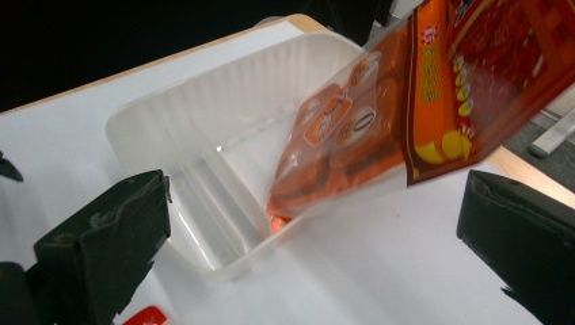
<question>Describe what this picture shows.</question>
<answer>A shiny, colourful food packet is tilted into a clear plastic tray on a white-topped table, with dark gripper fingers at both sides.</answer>
<question>Tell me the distance from the camera to the point at column 86, row 54. Give it in millimetres.</question>
<answer>1037 millimetres</answer>
<question>what depth is the orange snack pack near column 380, row 127 at
Give it in millimetres.</question>
<answer>182 millimetres</answer>
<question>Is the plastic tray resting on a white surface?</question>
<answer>Yes, the tray is resting on a white surface.</answer>
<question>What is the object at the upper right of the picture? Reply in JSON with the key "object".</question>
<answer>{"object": "red and orange food packet"}</answer>
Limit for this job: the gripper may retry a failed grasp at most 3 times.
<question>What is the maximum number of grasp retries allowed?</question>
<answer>The gripper may retry a failed grasp at most 3 times.</answer>
